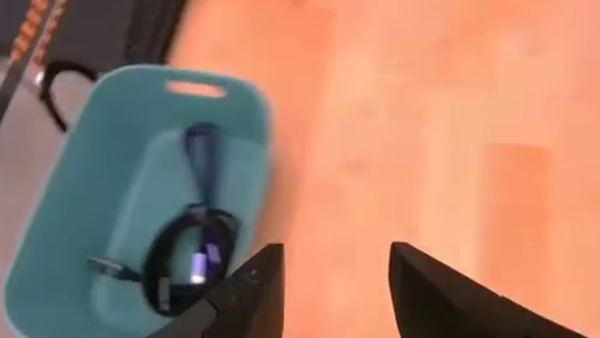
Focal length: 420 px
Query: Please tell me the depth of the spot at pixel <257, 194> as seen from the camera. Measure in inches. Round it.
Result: 12in.
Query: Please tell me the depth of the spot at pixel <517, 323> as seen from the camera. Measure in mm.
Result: 63mm.
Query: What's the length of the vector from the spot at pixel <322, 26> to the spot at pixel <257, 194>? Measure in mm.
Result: 194mm.
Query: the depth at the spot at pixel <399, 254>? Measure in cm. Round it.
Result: 10cm.
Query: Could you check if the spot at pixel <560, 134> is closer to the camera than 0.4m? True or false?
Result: True.
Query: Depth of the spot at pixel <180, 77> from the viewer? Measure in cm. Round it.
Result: 31cm.
